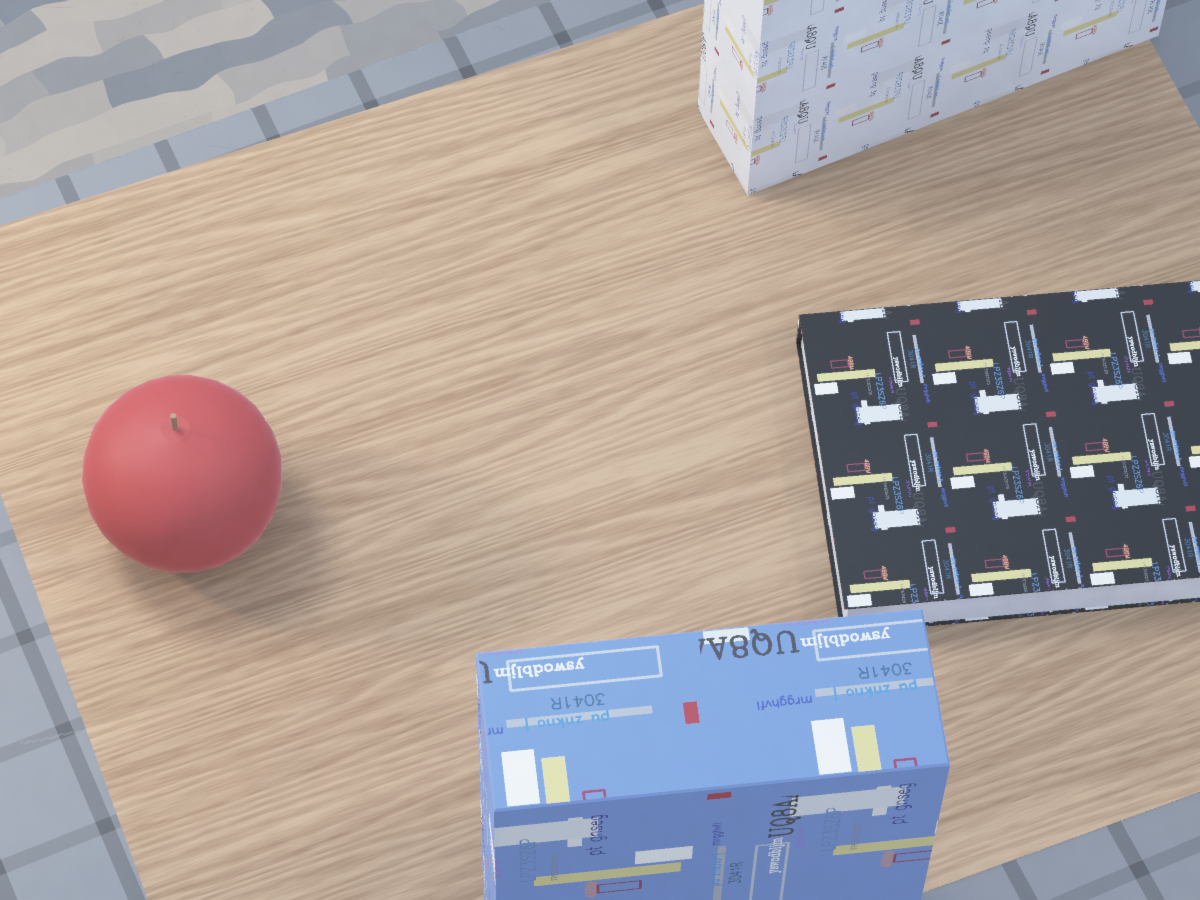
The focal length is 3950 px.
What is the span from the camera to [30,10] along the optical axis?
2666mm

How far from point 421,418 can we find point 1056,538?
0.908 feet

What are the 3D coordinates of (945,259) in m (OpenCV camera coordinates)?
(0.152, -0.084, 1.744)

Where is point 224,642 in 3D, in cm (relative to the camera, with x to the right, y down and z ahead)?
(-15.6, 8.0, 164.7)

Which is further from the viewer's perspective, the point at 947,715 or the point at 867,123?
the point at 867,123

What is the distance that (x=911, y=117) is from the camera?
5.790ft

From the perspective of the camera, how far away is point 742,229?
175.0cm

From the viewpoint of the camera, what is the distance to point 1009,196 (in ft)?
5.775

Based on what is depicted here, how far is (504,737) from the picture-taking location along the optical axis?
137.3cm

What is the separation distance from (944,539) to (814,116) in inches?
8.07

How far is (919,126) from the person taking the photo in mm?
1775

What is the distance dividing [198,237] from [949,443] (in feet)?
1.132

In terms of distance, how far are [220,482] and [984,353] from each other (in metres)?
0.335

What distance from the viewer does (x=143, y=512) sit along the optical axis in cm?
160.6

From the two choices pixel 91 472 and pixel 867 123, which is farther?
pixel 867 123

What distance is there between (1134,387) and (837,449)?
13.1 centimetres

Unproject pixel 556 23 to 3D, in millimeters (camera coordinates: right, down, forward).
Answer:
(-20, -195, 1803)

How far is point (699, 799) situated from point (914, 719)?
0.080 meters

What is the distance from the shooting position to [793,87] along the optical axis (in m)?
1.698

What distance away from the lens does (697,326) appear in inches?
67.91
